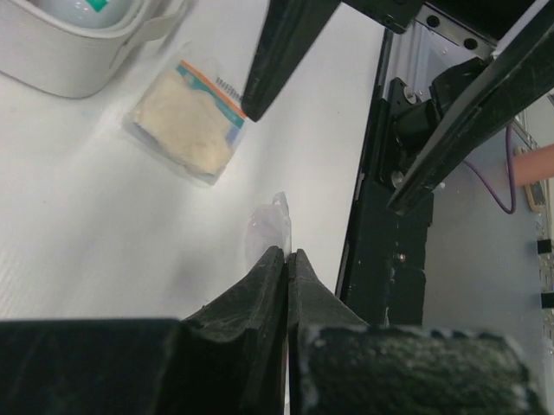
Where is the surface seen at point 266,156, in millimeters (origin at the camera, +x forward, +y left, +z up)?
(393, 11, 53)

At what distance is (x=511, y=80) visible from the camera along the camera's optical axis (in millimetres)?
118

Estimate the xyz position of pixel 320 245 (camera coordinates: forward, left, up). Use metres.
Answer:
(0.406, -0.048, -0.042)

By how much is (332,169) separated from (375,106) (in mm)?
149

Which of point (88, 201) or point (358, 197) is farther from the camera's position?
point (358, 197)

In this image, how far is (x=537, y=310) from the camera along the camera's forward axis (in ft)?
2.247

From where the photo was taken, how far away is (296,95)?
17.42 inches

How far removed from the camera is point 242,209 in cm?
36.0

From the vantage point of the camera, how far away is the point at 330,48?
1.653 ft

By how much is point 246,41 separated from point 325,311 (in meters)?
0.396

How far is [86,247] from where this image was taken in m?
0.277

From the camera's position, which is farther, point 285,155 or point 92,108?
point 285,155

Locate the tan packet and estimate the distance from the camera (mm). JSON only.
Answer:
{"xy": [185, 126], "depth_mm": 332}

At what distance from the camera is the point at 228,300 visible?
0.298 ft

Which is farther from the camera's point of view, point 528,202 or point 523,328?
point 528,202

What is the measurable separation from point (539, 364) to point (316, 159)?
0.582 metres

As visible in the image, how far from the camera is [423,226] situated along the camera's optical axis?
1.714 ft

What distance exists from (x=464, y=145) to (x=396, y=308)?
35.6 centimetres
